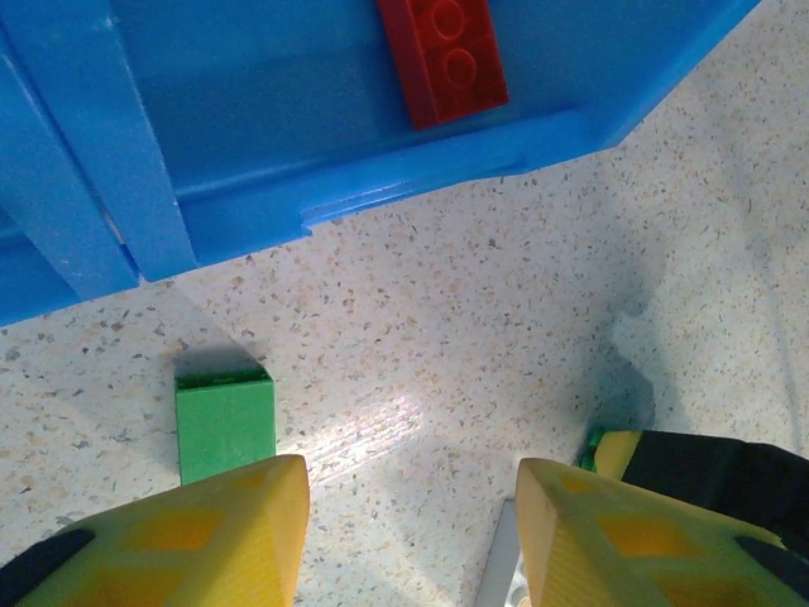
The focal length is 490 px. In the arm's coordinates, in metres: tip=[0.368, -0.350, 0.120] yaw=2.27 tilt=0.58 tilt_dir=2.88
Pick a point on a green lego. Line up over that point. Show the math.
Green lego: pixel (225, 411)
Where the gripper would land: (280, 357)
Gap right in the image ~ -0.022 m
Gap up in the image ~ -0.013 m
Image right, in the arm's axes = (cos(yaw), sin(yaw)) = (cos(2.27), sin(2.27)) = (-0.644, 0.765)
Image up, in the arm's axes = (-sin(yaw), cos(yaw)) = (-0.765, -0.644)
Move = gap right * image right + gap up * image up = -0.022 * (-0.644, 0.765) + (-0.013) * (-0.765, -0.644) = (0.024, -0.008) m
Goal = tip + move = (0.368, -0.350) + (0.024, -0.008) = (0.392, -0.358) m
Length of the move = sqrt(0.024**2 + (-0.008)**2) = 0.025 m
Already lined up (within 0.02 m)? 0.025 >= 0.02, so no
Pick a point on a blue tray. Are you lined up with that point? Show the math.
Blue tray: pixel (231, 125)
Where the gripper would land: (280, 357)
Gap right in the image ~ -0.014 m
Gap up in the image ~ 0.083 m
Image right, in the arm's axes = (cos(yaw), sin(yaw)) = (cos(2.27), sin(2.27)) = (-0.644, 0.765)
Image up, in the arm's axes = (-sin(yaw), cos(yaw)) = (-0.765, -0.644)
Move = gap right * image right + gap up * image up = -0.014 * (-0.644, 0.765) + 0.083 * (-0.765, -0.644) = (-0.054, -0.064) m
Goal = tip + move = (0.368, -0.350) + (-0.054, -0.064) = (0.314, -0.414) m
Length of the move = sqrt((-0.054)**2 + (-0.064)**2) = 0.084 m
Lined up (within 0.02 m)? 0.084 >= 0.02, so no
